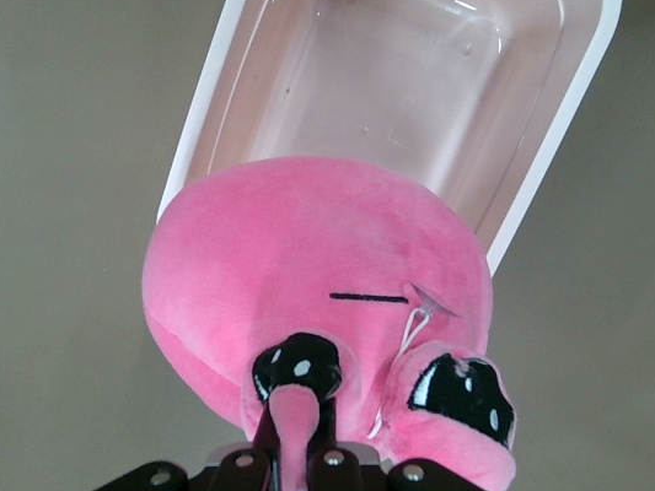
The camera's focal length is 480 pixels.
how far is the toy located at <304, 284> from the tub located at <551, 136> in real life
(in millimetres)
about 216 millimetres
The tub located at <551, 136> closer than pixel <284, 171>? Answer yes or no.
no
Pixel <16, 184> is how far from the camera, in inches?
about 18.4 inches
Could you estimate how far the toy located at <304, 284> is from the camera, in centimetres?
about 19.4 centimetres
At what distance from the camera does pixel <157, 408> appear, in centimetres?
about 52.4 centimetres
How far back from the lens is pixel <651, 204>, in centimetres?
about 45.5 centimetres
